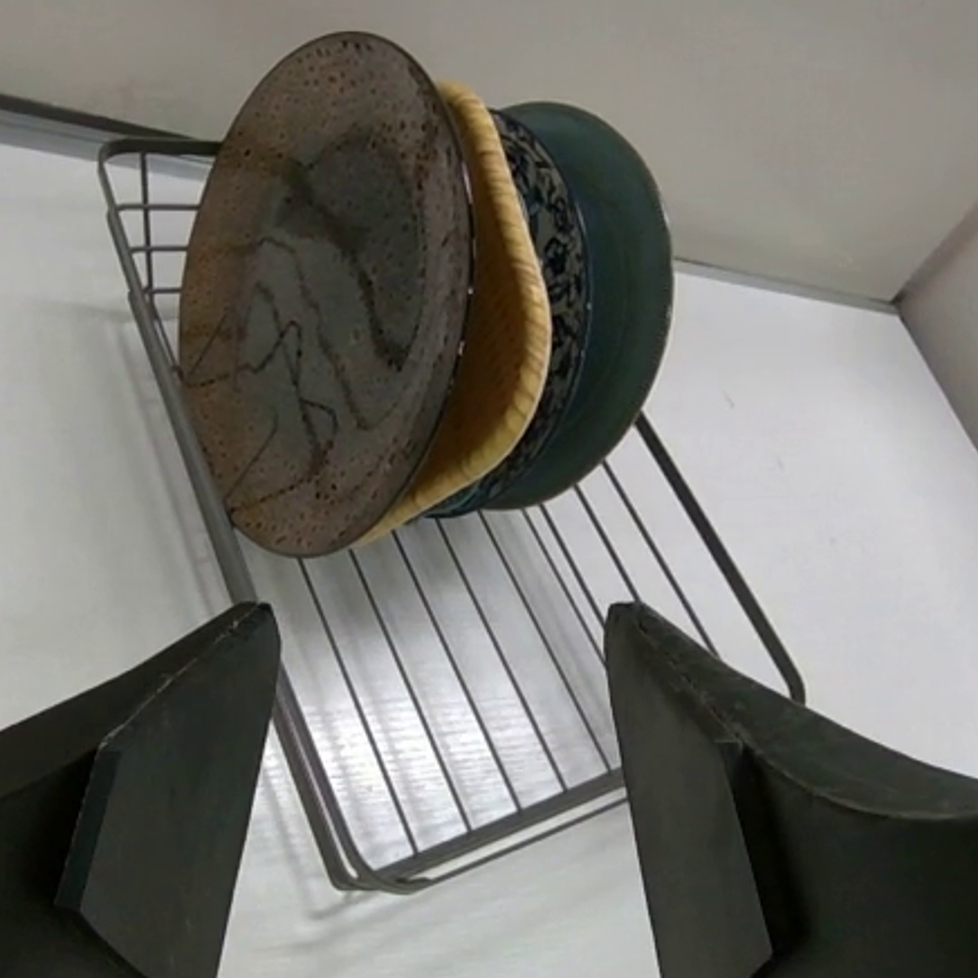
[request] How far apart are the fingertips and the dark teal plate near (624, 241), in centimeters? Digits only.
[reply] 31.8
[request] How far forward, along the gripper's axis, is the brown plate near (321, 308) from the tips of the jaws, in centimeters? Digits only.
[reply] 24.7
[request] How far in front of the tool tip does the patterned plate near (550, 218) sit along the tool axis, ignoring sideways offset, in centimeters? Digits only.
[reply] 28.4
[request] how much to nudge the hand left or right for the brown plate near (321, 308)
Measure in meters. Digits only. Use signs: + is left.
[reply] +0.062
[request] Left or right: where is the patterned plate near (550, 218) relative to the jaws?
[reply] right
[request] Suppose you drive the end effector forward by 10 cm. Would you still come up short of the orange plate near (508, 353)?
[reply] yep
